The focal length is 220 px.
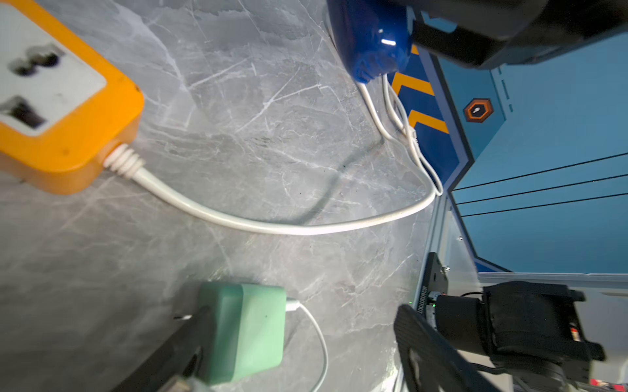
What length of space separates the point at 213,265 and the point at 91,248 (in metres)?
0.057

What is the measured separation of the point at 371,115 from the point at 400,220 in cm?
15.6

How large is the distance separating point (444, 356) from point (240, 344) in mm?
91

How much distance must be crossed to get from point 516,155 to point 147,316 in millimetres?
606

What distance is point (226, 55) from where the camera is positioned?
17.4 centimetres

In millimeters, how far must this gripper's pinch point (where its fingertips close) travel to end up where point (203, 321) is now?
41

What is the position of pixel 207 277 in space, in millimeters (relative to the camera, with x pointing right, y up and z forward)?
(-60, -48, 131)

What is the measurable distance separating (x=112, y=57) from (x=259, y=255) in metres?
0.139

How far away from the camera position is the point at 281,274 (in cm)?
16.8

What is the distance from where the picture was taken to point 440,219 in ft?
1.543

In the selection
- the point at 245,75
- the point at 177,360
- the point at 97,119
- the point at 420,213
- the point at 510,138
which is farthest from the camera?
the point at 510,138

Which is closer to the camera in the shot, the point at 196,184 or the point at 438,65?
the point at 196,184

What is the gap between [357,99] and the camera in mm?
315

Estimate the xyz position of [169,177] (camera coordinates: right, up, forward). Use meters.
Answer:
(-0.080, 0.008, 0.128)

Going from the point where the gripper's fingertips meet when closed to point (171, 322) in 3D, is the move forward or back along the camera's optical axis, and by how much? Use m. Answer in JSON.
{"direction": "forward", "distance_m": 0.020}

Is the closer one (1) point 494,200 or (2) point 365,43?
(2) point 365,43

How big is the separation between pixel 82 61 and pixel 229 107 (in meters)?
0.085

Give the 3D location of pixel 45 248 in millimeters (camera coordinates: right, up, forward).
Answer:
(-108, -22, 91)

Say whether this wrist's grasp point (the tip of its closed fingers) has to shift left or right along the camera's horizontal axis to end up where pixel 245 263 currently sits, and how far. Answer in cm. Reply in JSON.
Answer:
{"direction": "left", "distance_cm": 4.2}

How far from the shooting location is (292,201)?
0.191 meters

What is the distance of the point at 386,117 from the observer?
0.373 meters

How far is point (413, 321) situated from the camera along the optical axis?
0.090 metres

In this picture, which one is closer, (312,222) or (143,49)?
(143,49)

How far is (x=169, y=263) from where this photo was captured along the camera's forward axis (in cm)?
12.0

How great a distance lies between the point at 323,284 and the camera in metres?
0.196

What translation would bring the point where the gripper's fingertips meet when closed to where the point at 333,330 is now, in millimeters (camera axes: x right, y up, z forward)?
(23, -64, 99)

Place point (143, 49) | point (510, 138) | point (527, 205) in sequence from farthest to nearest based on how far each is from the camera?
point (527, 205) → point (510, 138) → point (143, 49)
